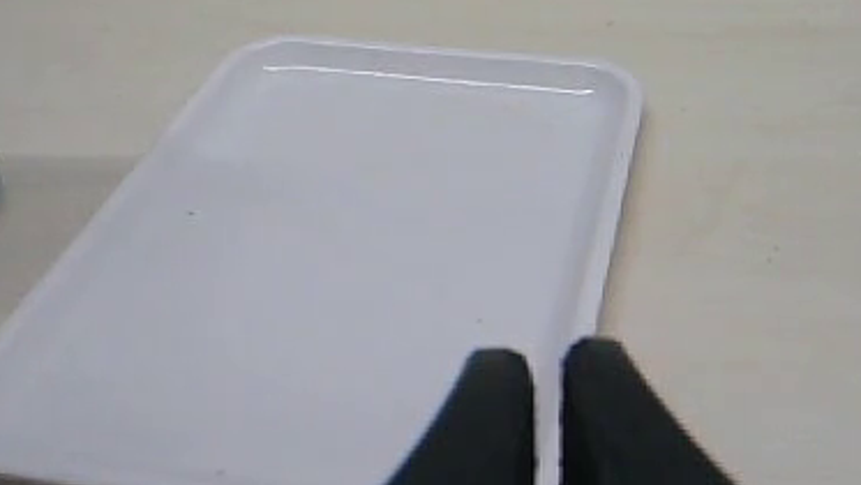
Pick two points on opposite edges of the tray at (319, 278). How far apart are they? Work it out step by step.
Real span ≈ 20.0 cm
Edges: (75, 240), (596, 327)
Apparent span = √((596 − 75)² + (327 − 240)²) = 528 px
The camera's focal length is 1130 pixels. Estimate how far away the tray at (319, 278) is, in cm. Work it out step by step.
Depth = focal length × real span / apparent span = 1130 × 20.0 / 528 = 42.8 cm
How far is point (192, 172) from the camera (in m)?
0.475
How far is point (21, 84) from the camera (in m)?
0.540
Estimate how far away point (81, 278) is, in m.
0.418
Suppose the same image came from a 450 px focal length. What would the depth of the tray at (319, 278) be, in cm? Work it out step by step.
Depth = focal length × real span / apparent span = 450 × 20.0 / 528 = 17.0 cm
